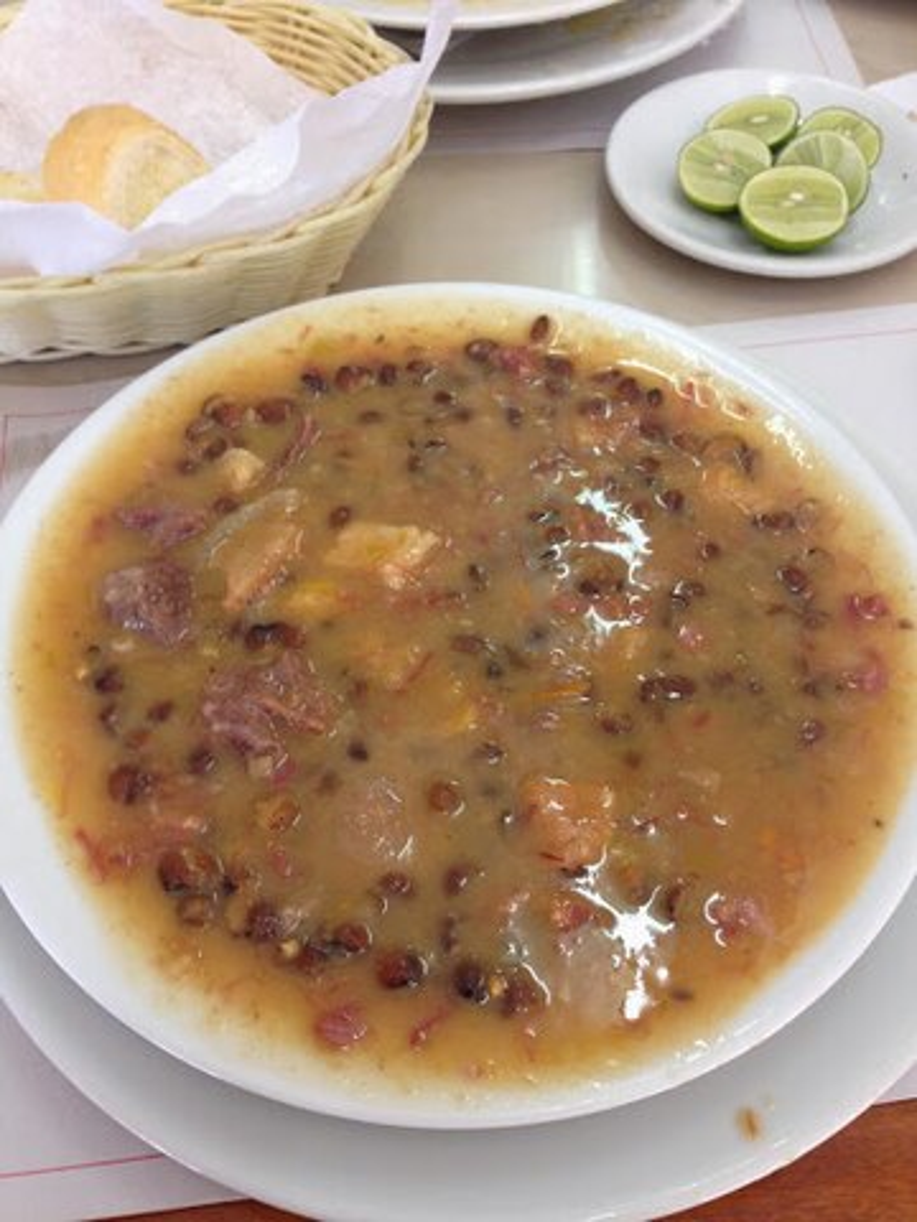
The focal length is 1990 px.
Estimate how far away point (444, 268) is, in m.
0.761
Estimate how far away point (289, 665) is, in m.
0.566
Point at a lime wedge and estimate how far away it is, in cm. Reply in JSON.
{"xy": [793, 207], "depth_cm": 74.5}
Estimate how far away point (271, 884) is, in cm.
53.0
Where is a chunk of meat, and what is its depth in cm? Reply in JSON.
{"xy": [266, 709], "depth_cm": 55.8}
